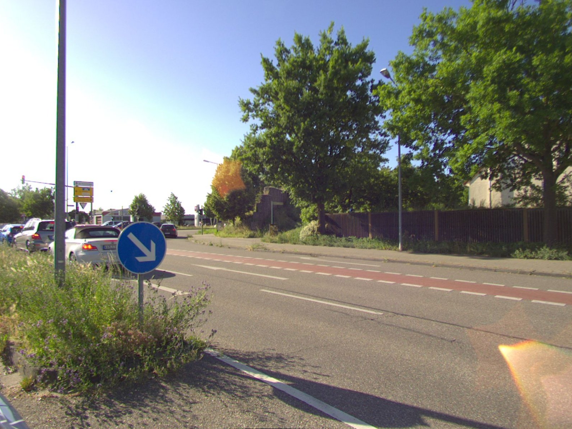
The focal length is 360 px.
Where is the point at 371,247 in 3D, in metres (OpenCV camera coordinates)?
(4.64, 1.72, 19.55)

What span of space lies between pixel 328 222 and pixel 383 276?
13.9 metres

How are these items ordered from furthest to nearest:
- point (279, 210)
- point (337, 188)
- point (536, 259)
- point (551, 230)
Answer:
point (279, 210) → point (337, 188) → point (551, 230) → point (536, 259)

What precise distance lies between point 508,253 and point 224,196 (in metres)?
26.3

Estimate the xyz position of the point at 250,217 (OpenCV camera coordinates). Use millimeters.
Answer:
(-3792, 359, 38145)

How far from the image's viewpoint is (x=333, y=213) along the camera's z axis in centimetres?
2721

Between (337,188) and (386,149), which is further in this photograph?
(386,149)

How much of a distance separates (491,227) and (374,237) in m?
6.15

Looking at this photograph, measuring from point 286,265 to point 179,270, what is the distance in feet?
13.0

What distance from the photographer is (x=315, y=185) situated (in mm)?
22277

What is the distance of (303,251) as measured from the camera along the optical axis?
19036 millimetres

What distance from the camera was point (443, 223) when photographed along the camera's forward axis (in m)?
19.5

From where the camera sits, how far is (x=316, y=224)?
2332cm

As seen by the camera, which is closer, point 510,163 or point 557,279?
point 557,279

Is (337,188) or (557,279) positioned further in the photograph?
(337,188)

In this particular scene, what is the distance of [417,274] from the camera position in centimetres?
1118

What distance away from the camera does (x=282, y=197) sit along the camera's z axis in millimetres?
45370

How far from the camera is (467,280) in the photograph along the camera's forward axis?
9.97 m

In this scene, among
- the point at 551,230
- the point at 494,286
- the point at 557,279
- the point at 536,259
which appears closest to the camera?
the point at 494,286

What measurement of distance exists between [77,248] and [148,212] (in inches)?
2862

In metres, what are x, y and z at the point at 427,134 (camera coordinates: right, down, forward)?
(7.17, -3.96, 18.42)

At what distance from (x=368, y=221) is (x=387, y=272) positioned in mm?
11176

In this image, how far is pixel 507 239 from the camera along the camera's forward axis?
691 inches
